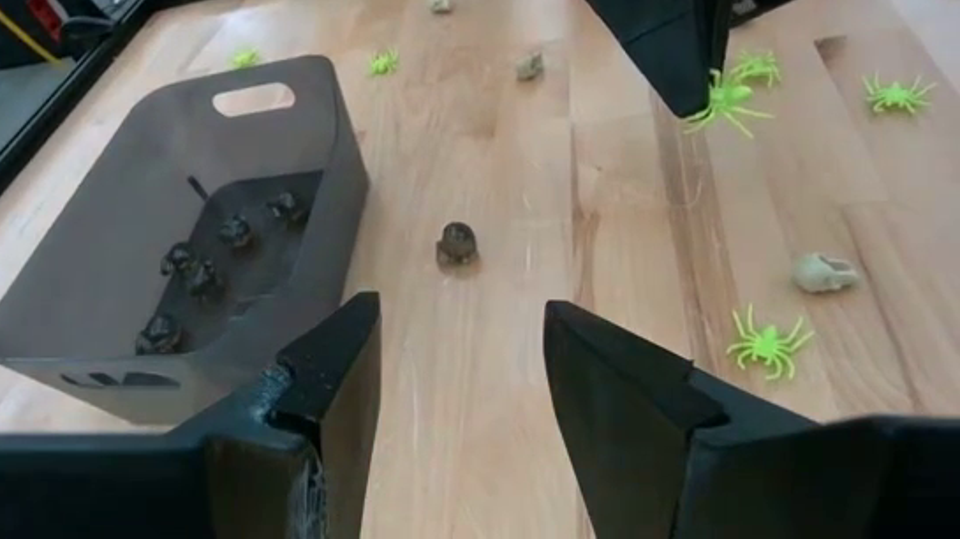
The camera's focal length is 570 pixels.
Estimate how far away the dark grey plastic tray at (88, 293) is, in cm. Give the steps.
Real size: about 21.3 cm
Edges: (99, 405), (332, 65)
Size in pixels = sqrt((332 - 99)^2 + (405 - 65)^2) = 412 px
Distance = focal length * real size / size in pixels = 570 * 21.3 / 412 = 29.5 cm
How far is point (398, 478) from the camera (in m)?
0.239
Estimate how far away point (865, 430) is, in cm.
3.9
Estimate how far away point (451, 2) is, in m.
0.497
